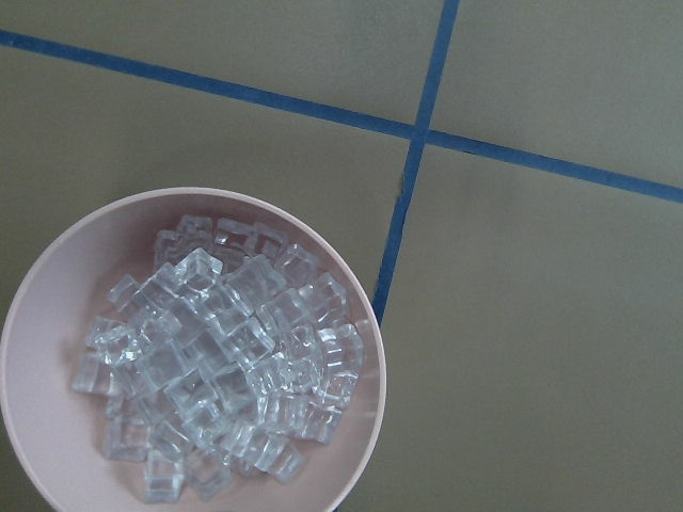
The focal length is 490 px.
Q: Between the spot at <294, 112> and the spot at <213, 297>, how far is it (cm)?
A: 14.0 centimetres.
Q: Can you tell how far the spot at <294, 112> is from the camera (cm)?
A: 34.3 centimetres.
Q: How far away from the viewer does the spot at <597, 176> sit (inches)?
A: 13.7 inches.
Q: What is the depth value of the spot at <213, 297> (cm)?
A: 29.6 centimetres.
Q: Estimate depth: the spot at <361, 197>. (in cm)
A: 34.6 centimetres.
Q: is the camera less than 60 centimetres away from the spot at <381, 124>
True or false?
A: True.
